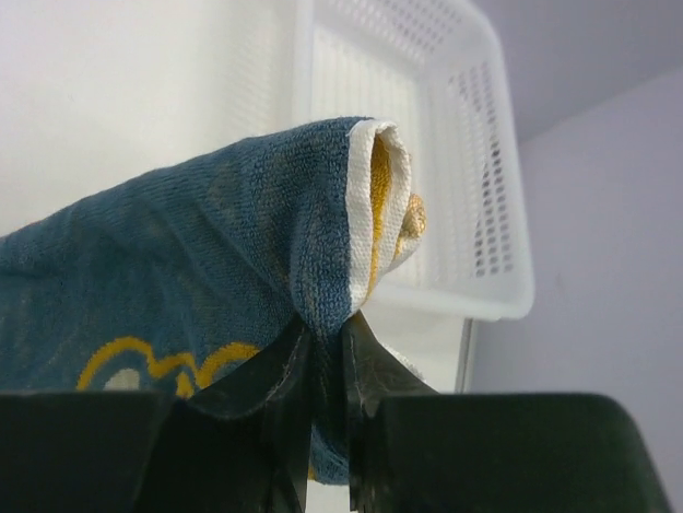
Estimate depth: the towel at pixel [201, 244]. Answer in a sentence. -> The towel at pixel [201, 244] lies at roughly 14.2 centimetres from the camera.
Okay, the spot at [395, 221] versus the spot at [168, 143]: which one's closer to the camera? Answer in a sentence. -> Looking at the spot at [395, 221] and the spot at [168, 143], the camera sits closer to the spot at [395, 221].
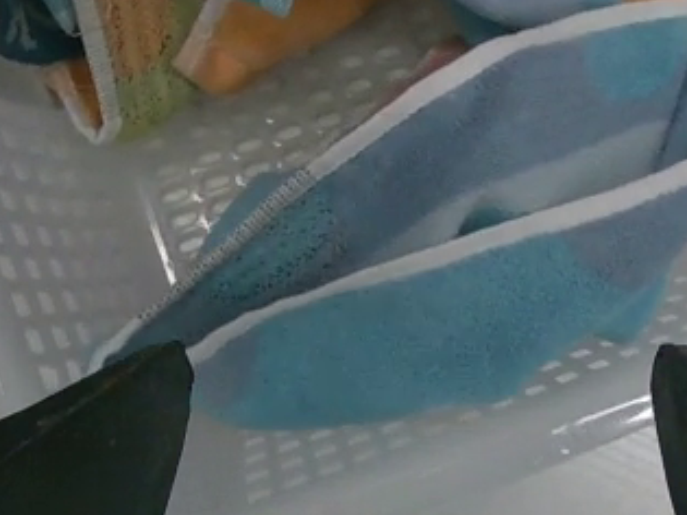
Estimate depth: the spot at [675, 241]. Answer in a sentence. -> The spot at [675, 241] lies at roughly 22.8 centimetres from the camera.
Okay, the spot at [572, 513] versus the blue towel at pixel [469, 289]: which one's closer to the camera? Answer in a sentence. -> Looking at the spot at [572, 513] and the blue towel at pixel [469, 289], the camera sits closer to the blue towel at pixel [469, 289].
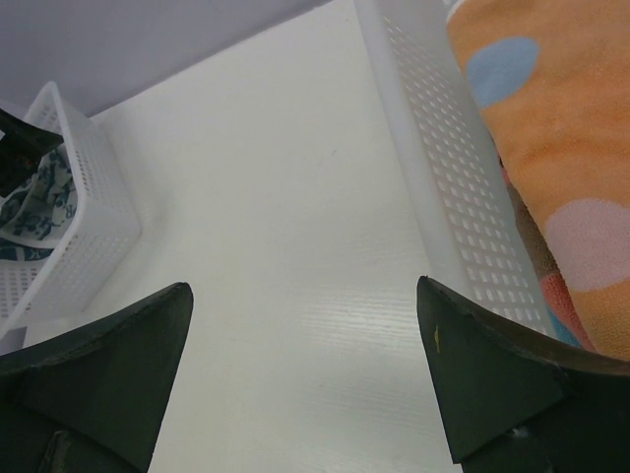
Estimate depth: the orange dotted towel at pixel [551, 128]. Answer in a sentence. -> The orange dotted towel at pixel [551, 128] lies at roughly 19.4 centimetres from the camera.
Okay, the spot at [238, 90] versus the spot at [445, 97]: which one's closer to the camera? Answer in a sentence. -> Looking at the spot at [238, 90] and the spot at [445, 97], the camera sits closer to the spot at [445, 97].
